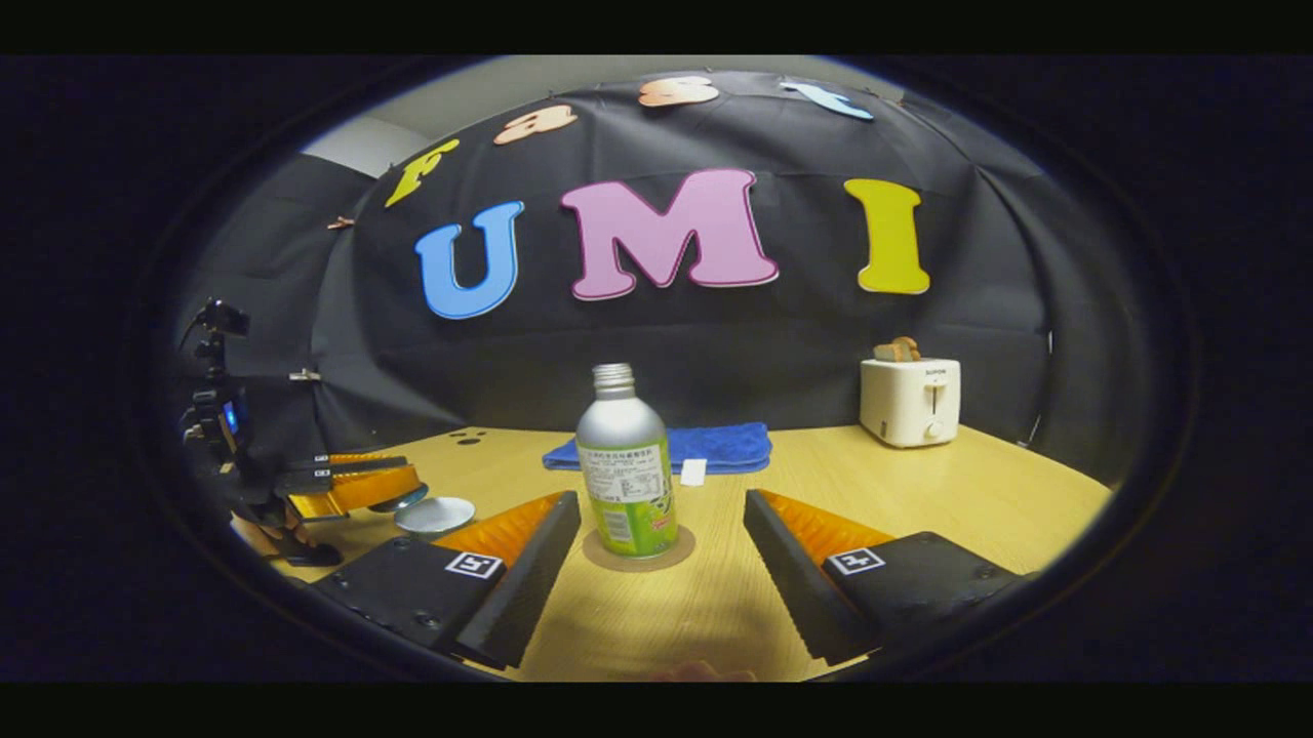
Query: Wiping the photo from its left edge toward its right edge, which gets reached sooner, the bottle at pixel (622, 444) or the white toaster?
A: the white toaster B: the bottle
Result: B: the bottle
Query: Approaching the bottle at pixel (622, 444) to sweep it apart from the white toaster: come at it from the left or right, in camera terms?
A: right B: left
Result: A: right
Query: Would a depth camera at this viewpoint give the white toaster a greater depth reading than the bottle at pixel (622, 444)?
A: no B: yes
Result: B: yes
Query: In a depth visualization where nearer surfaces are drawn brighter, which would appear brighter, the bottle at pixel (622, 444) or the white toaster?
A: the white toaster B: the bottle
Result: B: the bottle
